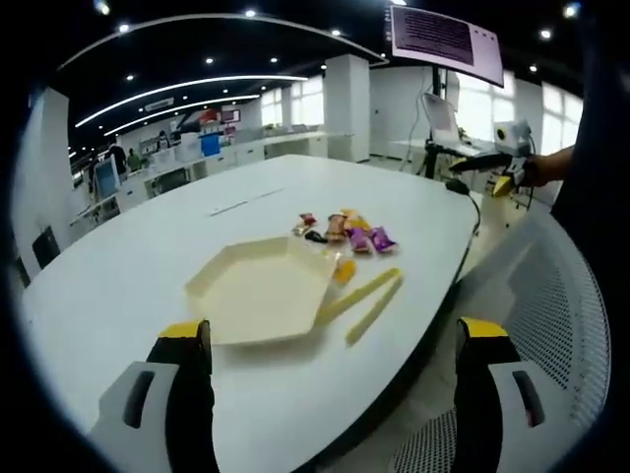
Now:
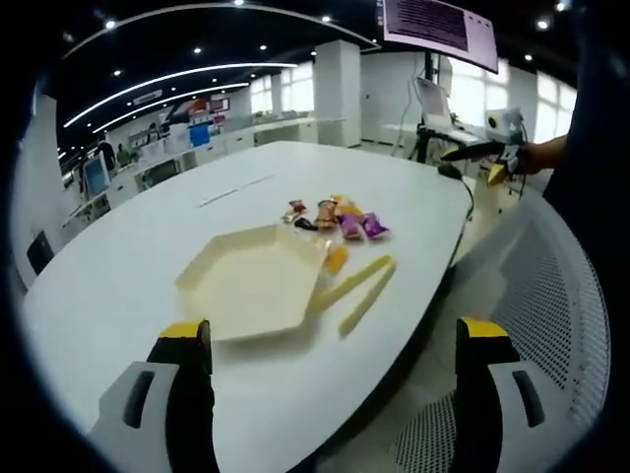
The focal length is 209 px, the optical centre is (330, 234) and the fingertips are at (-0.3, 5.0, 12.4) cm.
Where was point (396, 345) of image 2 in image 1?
[400, 355]
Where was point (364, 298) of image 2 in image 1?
[371, 309]
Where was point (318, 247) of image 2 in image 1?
[328, 259]
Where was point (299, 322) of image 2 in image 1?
[308, 330]
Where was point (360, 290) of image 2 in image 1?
[367, 301]
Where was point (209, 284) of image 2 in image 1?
[217, 291]
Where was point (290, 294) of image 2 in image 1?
[299, 303]
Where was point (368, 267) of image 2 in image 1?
[376, 280]
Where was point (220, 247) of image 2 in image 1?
[230, 257]
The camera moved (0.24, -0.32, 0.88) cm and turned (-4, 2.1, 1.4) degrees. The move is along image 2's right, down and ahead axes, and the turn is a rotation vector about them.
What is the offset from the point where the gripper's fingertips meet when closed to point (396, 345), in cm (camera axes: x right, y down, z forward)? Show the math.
Match in image 1: (400, 355)
Lens distortion: too large to triangulate
Depth by eye ≈ 19.7 cm
Right of the camera ≈ 7.2 cm
Down from the camera ≈ 12.2 cm
Offset = (right, down, depth) − fingertips = (7.2, 12.2, 19.7) − (-0.3, 5.0, 12.4) = (7.5, 7.2, 7.3) cm
Between the fingers? no
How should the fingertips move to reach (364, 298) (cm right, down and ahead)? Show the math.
Match in image 1: (371, 309)
Lens distortion: small
With the camera's turn undone = (371, 309) rotated by (4, -2.1, -1.4) degrees = (364, 292)
Disparity in y = 292 − 298 = -6 px, too small to triangulate
Depth by eye ≈ 25.2 cm
Right of the camera ≈ 4.4 cm
Down from the camera ≈ 8.1 cm
Offset = (right, down, depth) − fingertips = (4.4, 8.1, 25.2) − (-0.3, 5.0, 12.4) = (4.7, 3.1, 12.8) cm
Between the fingers? no
